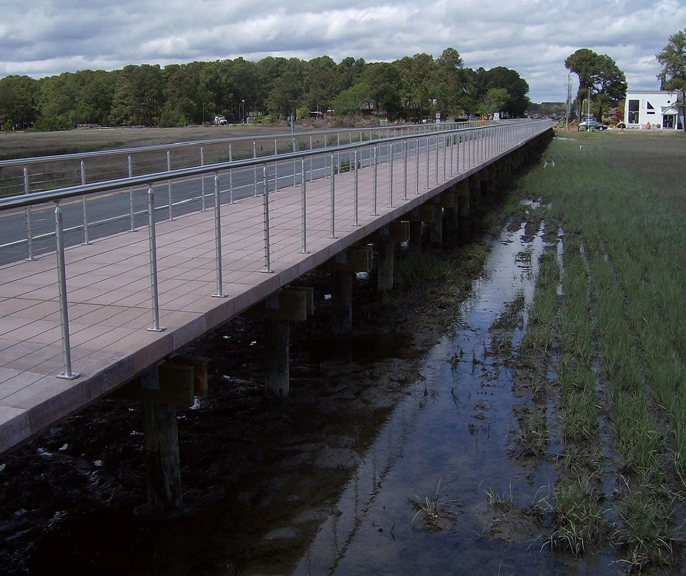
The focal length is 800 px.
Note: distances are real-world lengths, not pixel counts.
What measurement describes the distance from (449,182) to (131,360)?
1234 cm

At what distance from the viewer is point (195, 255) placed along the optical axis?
334 inches

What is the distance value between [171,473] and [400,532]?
1.92 meters

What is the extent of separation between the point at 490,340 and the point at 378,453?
4150mm

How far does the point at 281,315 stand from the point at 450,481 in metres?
2.52

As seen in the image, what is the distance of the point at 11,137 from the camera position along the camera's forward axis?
173 feet

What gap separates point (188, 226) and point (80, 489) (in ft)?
13.9

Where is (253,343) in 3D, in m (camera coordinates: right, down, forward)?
(-1.29, 0.79, 11.43)

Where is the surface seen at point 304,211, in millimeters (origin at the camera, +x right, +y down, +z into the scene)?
(-430, -850, 8891)

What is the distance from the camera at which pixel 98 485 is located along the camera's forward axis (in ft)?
22.9

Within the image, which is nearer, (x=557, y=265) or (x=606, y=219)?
(x=557, y=265)

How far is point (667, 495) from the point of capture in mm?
6547

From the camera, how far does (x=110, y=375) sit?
5.05 meters

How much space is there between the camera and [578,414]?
8.06 metres

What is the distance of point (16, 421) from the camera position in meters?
4.30

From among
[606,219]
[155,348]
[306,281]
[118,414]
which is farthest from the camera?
[606,219]

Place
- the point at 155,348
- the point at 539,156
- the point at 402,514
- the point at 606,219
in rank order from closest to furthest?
1. the point at 155,348
2. the point at 402,514
3. the point at 606,219
4. the point at 539,156

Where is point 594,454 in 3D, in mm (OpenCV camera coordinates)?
(2324, 1538, 7387)

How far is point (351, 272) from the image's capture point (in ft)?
37.2

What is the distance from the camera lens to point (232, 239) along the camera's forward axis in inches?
371

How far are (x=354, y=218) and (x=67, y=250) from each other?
3935 millimetres

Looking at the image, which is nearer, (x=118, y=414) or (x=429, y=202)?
(x=118, y=414)

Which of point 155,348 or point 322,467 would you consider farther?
point 322,467
